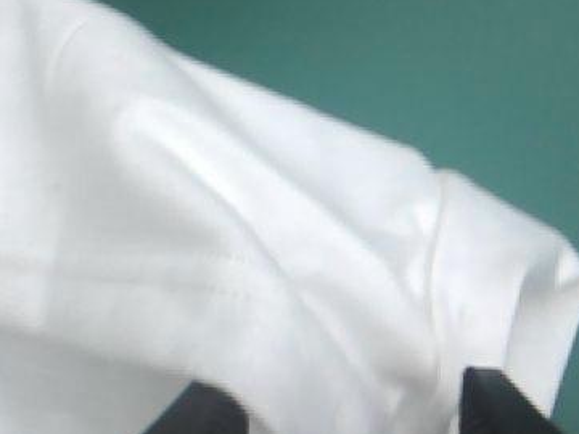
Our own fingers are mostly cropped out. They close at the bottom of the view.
Compared with the fingertips, the T-shirt located at 74,185 sits off to the side by 6.1 cm left.
Measured along the approach axis, the fingertips are short of the T-shirt located at 74,185 by 6.4 cm.
The TCP, moving up or down in the tool frame to center on the T-shirt located at 74,185, needs to go 1.7 cm up.
